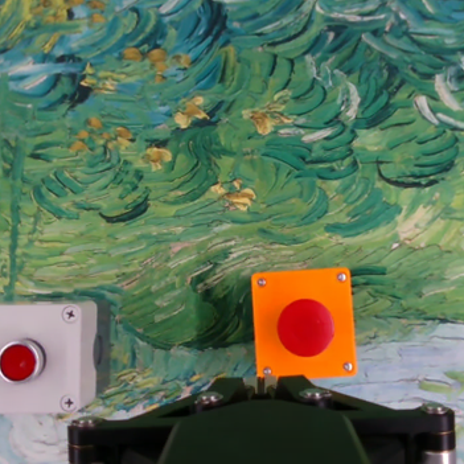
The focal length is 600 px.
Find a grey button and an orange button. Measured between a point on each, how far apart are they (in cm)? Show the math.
Grey button: at (33, 358), depth ≈ 40.1 cm
Orange button: at (303, 324), depth ≈ 41.0 cm
Gap across the image ≈ 18.2 cm
Depth gap = 41.0 - 40.1 = 0.9 cm
Straight-line distance = √(gap across the image² + depth gap²) = √(18.2² + 0.9²) = 18.2 cm
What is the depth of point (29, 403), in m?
0.410
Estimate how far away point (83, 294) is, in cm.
49.7
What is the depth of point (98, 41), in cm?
51.0
